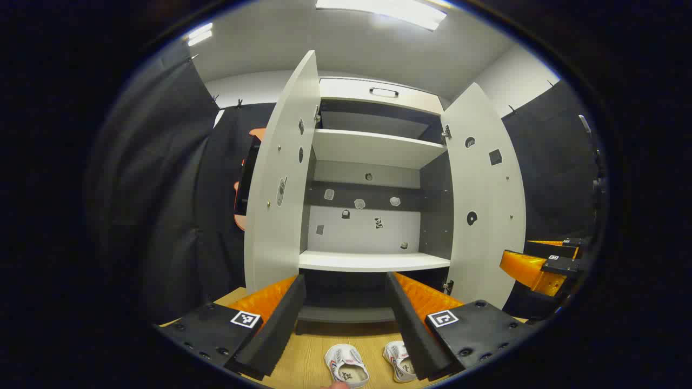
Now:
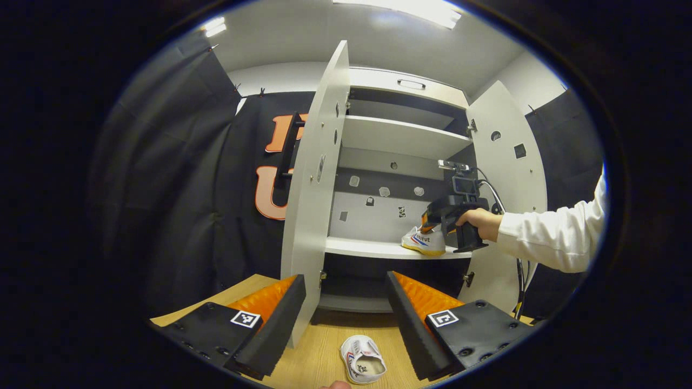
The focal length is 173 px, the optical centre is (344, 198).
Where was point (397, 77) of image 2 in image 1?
[369, 85]
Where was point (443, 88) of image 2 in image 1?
[417, 95]
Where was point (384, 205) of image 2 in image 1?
[360, 217]
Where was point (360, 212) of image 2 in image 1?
[336, 225]
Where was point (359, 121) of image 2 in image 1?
[329, 134]
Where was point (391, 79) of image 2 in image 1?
[363, 88]
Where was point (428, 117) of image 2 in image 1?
[403, 125]
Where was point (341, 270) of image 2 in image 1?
[318, 284]
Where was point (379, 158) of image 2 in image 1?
[353, 169]
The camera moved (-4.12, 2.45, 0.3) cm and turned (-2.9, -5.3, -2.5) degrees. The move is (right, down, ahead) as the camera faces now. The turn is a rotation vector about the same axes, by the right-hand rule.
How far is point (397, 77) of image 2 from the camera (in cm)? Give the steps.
Match in image 1: (369, 85)
Lens distortion: too large to triangulate
Depth by eye ≈ 53.4 cm
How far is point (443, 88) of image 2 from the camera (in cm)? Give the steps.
Match in image 1: (417, 95)
Lens distortion: too large to triangulate
Depth by eye ≈ 51.6 cm
